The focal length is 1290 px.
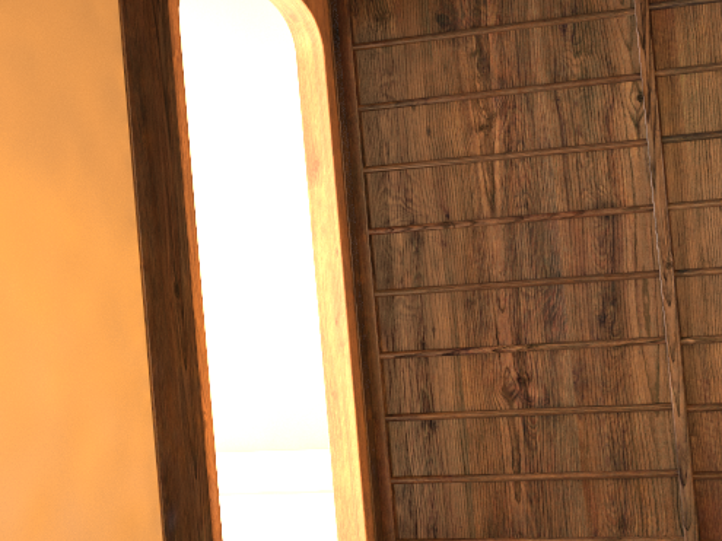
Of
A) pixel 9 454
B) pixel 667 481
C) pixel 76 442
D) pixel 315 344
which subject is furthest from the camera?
pixel 315 344

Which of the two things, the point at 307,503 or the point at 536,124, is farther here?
the point at 307,503

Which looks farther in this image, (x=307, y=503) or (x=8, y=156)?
(x=307, y=503)

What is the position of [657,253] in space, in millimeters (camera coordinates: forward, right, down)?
(3724, 860, -50)

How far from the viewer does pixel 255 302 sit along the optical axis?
7299 millimetres

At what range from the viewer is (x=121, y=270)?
272 centimetres

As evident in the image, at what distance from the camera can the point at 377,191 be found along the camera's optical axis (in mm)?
4004

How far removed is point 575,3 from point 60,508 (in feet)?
7.00

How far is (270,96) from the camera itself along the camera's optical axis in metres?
7.18

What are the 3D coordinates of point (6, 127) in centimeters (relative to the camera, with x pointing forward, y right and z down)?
(237, -64, -26)

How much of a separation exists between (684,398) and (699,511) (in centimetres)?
32

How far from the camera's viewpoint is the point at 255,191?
725 cm

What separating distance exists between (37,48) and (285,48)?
15.5ft

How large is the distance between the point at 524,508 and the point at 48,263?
6.38 feet

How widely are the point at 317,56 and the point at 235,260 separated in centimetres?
353

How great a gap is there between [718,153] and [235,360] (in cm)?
422

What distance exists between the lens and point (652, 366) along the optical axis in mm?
3754

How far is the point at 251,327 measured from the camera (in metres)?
7.32

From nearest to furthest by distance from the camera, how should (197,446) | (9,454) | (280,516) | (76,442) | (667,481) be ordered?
1. (9,454)
2. (76,442)
3. (197,446)
4. (667,481)
5. (280,516)

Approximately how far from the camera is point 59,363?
2.49 metres

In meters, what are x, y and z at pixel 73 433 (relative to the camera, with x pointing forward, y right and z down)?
(2.52, -0.54, 0.31)

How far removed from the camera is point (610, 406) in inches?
149
